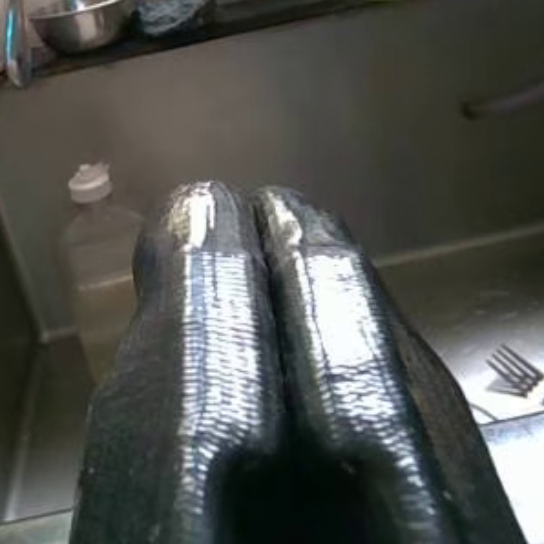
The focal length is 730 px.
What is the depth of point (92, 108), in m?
0.55
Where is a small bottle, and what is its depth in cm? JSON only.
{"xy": [101, 234], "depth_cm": 51.3}
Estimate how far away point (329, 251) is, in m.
0.07
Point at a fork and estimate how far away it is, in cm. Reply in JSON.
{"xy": [513, 369], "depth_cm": 48.9}
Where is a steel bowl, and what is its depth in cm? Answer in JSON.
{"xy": [84, 22], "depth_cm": 52.6}
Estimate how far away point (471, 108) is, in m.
0.57
